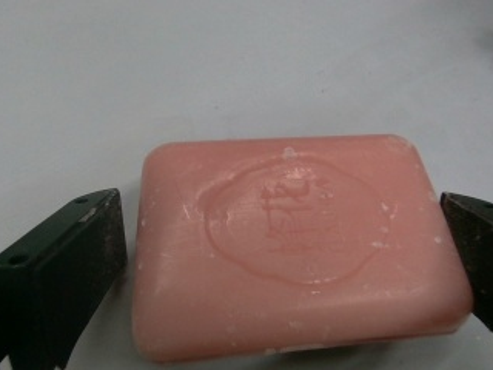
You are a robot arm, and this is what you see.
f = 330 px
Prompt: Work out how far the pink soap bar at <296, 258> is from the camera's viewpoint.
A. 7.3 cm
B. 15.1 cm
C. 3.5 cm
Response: A.

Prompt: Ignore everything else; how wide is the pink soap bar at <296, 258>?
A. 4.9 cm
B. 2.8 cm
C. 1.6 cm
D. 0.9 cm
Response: A.

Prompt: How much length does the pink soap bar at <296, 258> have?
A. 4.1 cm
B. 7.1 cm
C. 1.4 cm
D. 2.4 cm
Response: B.

